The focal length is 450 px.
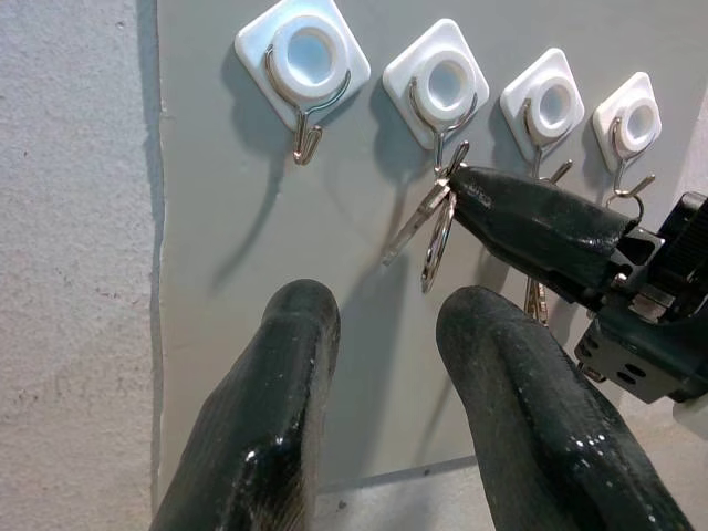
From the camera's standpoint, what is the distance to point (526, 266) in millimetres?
165

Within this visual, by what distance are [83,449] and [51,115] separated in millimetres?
129

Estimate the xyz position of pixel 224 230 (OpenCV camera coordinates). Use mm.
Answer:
(-53, -13, 178)

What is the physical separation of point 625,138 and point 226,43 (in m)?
0.202

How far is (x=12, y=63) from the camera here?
0.141 m

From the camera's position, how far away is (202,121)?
16.4cm

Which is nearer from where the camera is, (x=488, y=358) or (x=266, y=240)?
(x=488, y=358)

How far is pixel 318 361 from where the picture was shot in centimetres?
7.5

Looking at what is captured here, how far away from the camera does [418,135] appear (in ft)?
0.646

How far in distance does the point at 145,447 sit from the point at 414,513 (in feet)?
0.528

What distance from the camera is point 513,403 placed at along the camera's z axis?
65 millimetres

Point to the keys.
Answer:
[439,240]

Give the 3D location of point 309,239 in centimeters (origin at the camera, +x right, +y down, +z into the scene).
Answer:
(-2.1, -1.0, 19.2)

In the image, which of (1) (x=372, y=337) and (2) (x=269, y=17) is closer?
(2) (x=269, y=17)

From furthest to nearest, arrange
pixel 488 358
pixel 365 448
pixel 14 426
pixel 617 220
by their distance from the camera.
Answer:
pixel 365 448
pixel 14 426
pixel 617 220
pixel 488 358

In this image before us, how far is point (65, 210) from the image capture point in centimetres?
15.7

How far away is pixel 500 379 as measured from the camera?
0.070 m

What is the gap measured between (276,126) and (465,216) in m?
0.081
